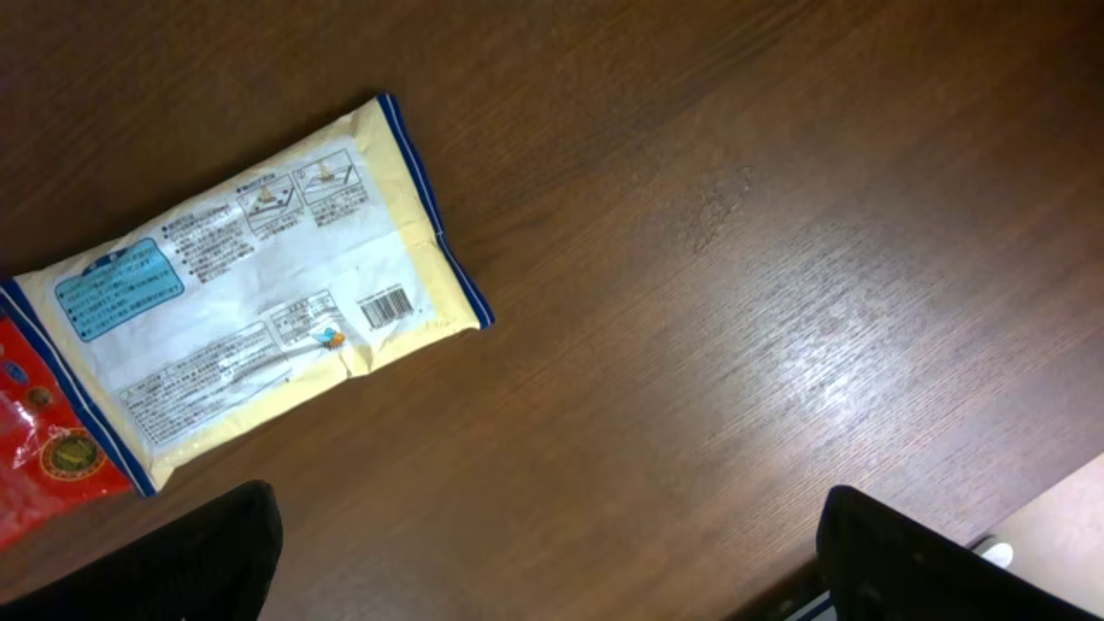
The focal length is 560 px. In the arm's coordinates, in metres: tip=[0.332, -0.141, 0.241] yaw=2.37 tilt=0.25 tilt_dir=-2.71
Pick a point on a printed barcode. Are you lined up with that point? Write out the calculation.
Printed barcode: pixel (388, 307)
Going straight down, the gripper lands at: (510, 288)
Offset right in the picture: about -0.067 m
Offset up in the picture: about -0.006 m
Picture right, in the arm's axes = (cos(yaw), sin(yaw)) = (cos(2.37), sin(2.37)) = (-0.717, 0.697)
Picture up, in the arm's axes = (-sin(yaw), cos(yaw)) = (-0.697, -0.717)
Move = offset right * picture right + offset up * picture up = -0.067 * (-0.717, 0.697) + (-0.006) * (-0.697, -0.717) = (0.052, -0.042) m
Target = tip + move = (0.332, -0.141) + (0.052, -0.042) = (0.384, -0.183) m
Length of the move = sqrt(0.052^2 + (-0.042)^2) = 0.067 m
Lined up (within 0.02 m)? 0.067 >= 0.02, so no
